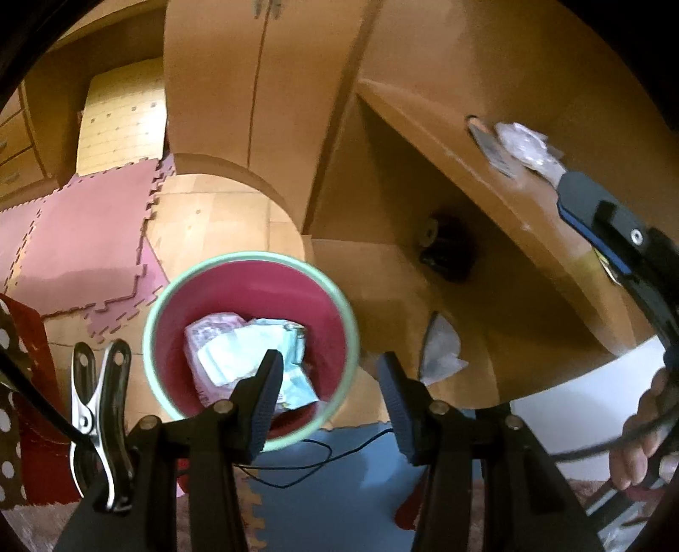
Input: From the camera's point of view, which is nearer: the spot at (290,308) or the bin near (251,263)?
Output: bin near (251,263)
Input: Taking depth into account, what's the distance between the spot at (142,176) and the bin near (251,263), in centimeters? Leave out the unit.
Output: 69.3
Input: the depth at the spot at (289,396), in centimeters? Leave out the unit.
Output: 33.0
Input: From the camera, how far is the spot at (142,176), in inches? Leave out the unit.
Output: 25.5
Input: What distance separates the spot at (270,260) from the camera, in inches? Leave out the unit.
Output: 13.2
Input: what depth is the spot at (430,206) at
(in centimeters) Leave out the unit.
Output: 46.9
